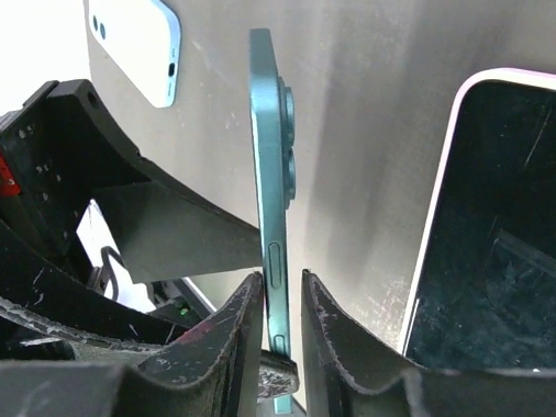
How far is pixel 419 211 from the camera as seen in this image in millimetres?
194

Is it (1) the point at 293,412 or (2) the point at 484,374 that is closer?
(2) the point at 484,374

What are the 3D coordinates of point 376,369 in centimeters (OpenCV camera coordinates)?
(1.6, 2.7, 7.0)

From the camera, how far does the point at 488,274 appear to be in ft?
0.535

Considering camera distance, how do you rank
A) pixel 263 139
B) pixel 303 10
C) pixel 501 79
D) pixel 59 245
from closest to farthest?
1. pixel 263 139
2. pixel 501 79
3. pixel 59 245
4. pixel 303 10

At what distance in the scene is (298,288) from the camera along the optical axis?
28.3 cm

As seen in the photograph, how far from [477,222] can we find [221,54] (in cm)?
19.9

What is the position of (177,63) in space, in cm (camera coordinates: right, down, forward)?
(-7.6, -11.0, 33.2)

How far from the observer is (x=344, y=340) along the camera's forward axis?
3.43 inches

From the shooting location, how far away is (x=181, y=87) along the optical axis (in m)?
0.338

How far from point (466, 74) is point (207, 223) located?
0.126 m

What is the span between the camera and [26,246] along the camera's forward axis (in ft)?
0.374

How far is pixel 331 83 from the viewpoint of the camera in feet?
0.712

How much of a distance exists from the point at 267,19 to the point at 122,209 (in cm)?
13.2

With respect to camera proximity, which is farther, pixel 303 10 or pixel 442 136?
pixel 303 10

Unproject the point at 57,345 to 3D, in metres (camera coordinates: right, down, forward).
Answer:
(-0.063, 0.039, 0.124)

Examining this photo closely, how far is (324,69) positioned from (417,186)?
0.076 meters

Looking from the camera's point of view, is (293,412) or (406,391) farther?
(293,412)

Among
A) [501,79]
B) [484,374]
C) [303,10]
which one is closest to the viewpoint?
[484,374]

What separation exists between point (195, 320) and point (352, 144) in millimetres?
255

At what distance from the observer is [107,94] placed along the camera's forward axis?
474 mm

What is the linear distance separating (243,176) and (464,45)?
0.175 m

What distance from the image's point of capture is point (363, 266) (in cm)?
23.2
